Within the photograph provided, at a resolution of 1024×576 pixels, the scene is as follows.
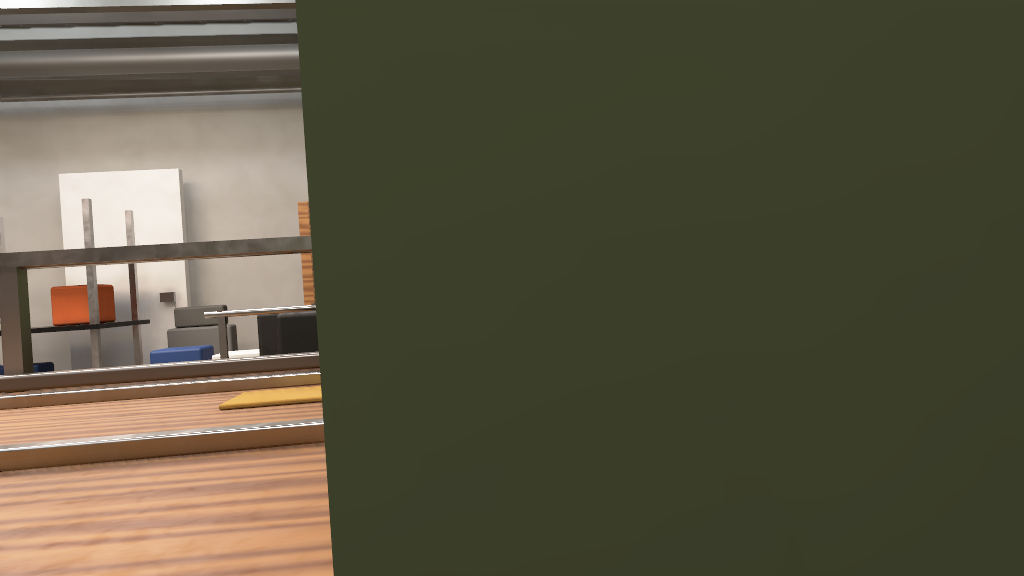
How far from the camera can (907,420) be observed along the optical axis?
0.503 feet

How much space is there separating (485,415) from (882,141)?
0.345 feet

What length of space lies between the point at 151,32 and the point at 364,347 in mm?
6356

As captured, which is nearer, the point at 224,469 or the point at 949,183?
the point at 949,183

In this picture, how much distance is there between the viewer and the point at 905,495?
15.3 centimetres

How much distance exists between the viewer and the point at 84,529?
64.9 cm

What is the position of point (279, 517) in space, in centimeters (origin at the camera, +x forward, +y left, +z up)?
(64.6, 21.5, -21.3)

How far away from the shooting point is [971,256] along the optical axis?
0.509ft

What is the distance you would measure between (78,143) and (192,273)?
4.321ft

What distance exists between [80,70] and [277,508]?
5359 millimetres

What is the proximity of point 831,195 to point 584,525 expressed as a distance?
0.09 m

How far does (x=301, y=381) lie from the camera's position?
164.6 centimetres

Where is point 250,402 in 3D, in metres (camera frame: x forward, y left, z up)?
(1.346, 0.505, -0.221)

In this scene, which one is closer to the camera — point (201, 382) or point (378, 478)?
point (378, 478)

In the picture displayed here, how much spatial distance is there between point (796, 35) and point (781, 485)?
0.319 ft

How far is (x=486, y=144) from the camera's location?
14.3 centimetres

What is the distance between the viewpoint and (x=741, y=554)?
0.15 m

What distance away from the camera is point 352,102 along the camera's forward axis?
0.14 meters

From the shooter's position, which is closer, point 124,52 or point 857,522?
point 857,522

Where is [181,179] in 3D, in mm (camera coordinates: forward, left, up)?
(5322, 2523, 828)

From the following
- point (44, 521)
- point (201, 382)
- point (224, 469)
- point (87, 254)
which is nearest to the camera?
point (44, 521)

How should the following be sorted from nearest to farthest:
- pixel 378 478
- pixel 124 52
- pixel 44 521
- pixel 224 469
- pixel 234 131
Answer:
pixel 378 478, pixel 44 521, pixel 224 469, pixel 124 52, pixel 234 131

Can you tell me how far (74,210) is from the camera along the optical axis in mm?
5185
